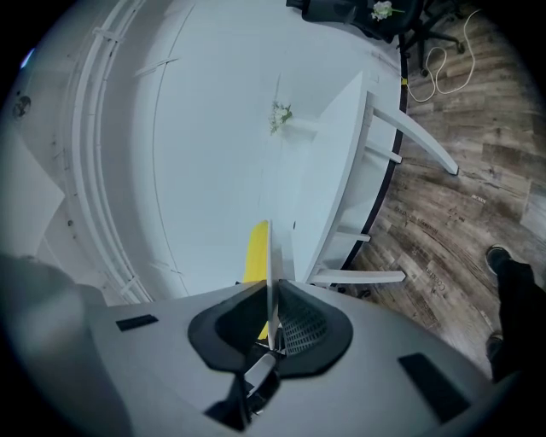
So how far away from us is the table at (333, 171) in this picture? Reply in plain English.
The distance between the lens and the table at (333, 171) is 16.3 inches.
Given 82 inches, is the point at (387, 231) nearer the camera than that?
yes
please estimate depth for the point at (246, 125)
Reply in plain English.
From the viewpoint of this photo, the point at (246, 125) is 30.9 inches away.
